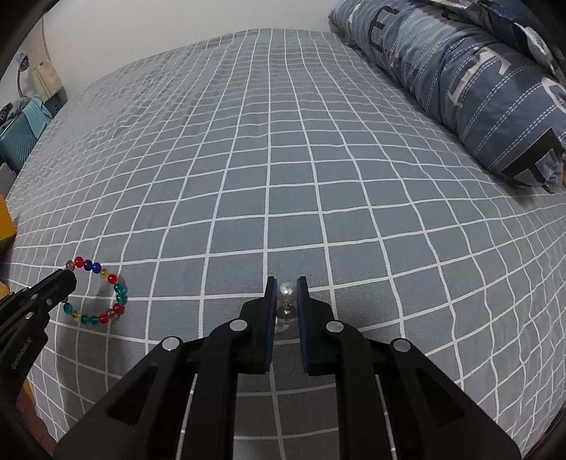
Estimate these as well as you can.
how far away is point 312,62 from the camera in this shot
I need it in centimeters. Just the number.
47
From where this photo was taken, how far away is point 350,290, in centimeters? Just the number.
16
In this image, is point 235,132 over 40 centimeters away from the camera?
no
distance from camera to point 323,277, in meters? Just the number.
0.16
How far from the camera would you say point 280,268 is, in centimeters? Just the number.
17
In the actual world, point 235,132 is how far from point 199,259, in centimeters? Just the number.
20
